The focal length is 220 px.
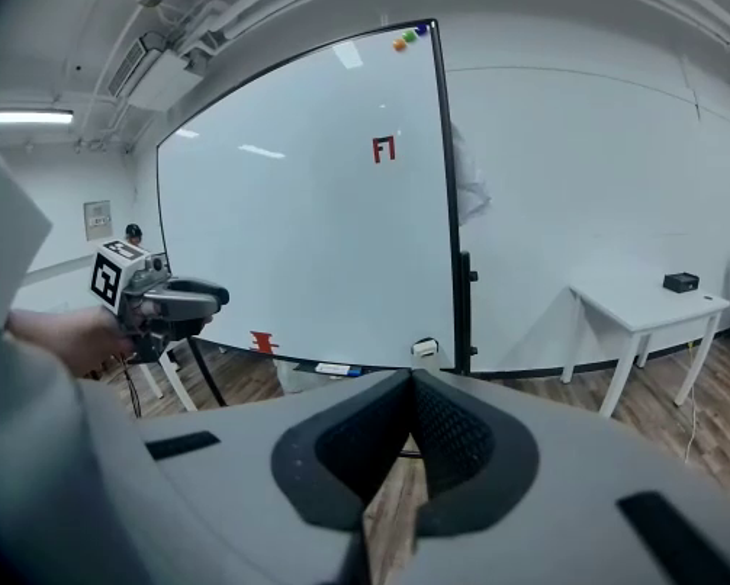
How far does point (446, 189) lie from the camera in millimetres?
408

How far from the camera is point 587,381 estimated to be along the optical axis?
3.611 ft

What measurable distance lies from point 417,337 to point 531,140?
1.35 meters

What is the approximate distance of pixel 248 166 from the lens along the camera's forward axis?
56.2 centimetres

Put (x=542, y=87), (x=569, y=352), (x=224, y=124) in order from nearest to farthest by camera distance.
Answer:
(x=224, y=124)
(x=542, y=87)
(x=569, y=352)

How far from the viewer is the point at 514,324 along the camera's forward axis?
126.9 cm

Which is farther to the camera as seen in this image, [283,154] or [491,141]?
[491,141]

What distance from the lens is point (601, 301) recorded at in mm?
776

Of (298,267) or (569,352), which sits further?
(569,352)

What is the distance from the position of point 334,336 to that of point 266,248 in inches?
12.60

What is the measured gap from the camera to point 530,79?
2.362ft

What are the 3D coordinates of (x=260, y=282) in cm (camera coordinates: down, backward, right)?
(-2.7, -67.8, -32.8)

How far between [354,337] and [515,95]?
5.242ft

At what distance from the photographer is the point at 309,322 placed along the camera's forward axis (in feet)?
2.16

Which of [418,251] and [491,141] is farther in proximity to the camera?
[491,141]

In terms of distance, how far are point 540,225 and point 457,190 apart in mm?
1046

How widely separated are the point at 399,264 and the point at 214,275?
0.69 meters

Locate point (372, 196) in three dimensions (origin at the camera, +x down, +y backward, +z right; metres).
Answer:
(-0.217, -0.470, 0.012)

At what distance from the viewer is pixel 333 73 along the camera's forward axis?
0.40m

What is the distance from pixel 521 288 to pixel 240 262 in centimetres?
148.4

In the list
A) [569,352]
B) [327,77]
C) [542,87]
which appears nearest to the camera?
[327,77]

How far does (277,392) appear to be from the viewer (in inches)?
70.53

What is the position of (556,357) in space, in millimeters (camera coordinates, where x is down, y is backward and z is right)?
(534, -1225, 1378)
